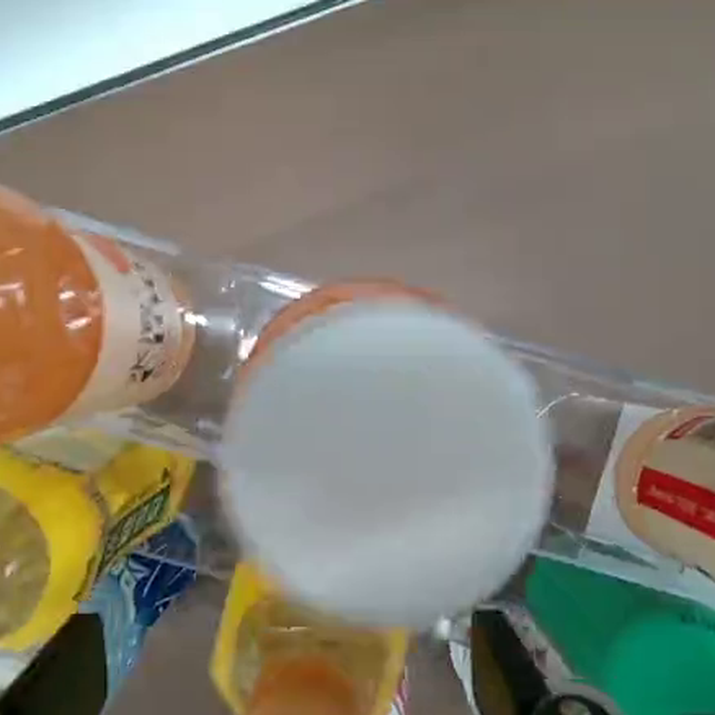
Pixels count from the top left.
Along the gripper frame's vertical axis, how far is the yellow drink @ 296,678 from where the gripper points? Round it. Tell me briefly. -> The gripper should go 2cm down.
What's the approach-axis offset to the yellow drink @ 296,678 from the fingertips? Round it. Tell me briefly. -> 1cm.
